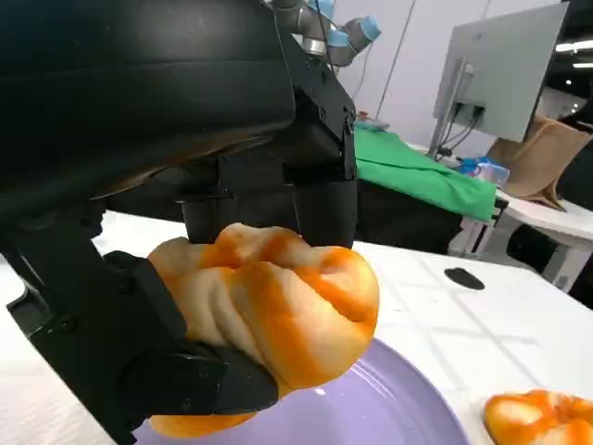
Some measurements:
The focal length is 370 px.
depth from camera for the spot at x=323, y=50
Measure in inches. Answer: 41.6 in.
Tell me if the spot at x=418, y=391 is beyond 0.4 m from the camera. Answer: Nope.
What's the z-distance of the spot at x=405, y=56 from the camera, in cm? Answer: 194.3 cm.
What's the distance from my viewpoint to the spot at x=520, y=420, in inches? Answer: 9.6 in.
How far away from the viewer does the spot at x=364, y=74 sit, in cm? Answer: 194.2 cm.
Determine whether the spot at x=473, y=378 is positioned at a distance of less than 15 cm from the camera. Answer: Nope.
